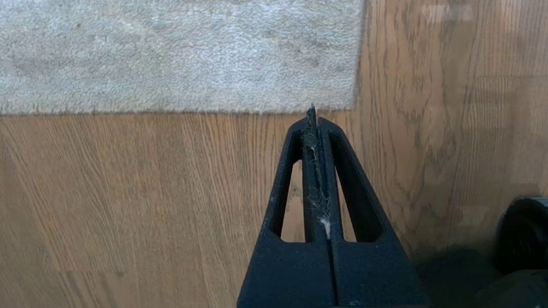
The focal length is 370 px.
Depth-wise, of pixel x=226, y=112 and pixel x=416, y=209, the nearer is pixel x=226, y=112.
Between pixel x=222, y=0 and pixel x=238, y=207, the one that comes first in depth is pixel x=222, y=0.
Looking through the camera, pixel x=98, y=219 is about 58.2 cm away.
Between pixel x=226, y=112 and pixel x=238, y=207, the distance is 16.1 cm.
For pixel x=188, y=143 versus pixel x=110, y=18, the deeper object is pixel x=188, y=143.
